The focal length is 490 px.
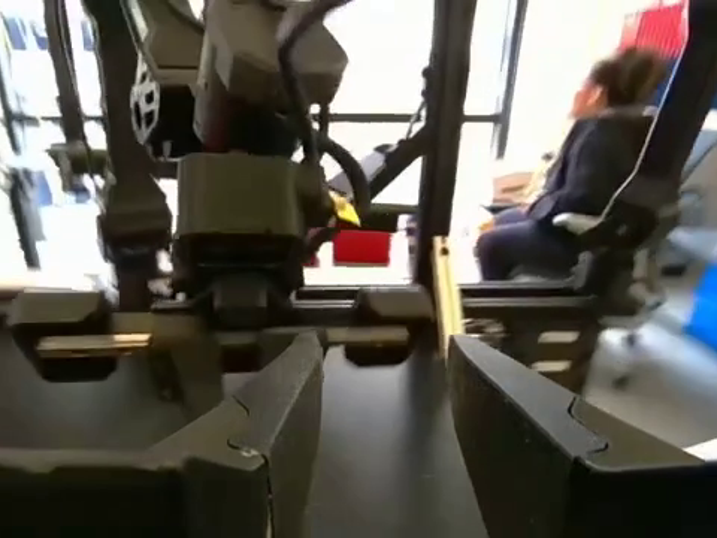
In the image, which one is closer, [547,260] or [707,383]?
[547,260]

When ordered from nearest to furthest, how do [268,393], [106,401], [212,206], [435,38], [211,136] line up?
[268,393]
[212,206]
[211,136]
[106,401]
[435,38]

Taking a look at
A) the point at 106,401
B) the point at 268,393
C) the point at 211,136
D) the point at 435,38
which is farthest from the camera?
the point at 435,38

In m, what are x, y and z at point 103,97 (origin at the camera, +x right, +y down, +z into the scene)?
(-0.252, -0.169, 0.461)

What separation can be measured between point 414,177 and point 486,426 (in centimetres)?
48.9

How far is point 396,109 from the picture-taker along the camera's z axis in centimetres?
322.4

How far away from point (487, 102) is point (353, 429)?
3084 millimetres

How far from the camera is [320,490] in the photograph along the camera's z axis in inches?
13.70

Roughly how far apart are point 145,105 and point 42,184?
2.049 meters

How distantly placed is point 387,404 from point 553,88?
9.618ft

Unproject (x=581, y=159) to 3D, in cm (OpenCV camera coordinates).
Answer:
(78.3, -38.7, 175.6)

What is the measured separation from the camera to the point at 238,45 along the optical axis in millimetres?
199

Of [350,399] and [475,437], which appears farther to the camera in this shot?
[350,399]

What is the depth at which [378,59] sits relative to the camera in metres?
3.085

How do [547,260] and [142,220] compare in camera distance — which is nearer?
[142,220]

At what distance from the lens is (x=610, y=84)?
181.5 cm

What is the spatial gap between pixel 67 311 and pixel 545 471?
186mm

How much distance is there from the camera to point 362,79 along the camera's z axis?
3.118m

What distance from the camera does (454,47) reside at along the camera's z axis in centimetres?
49.7

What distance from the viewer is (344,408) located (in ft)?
1.433

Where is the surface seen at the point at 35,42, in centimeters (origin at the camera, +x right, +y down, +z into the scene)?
(-185.5, -129.9, 264.5)

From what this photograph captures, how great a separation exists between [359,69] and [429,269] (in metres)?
2.810

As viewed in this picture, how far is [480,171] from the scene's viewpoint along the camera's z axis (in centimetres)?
321.7
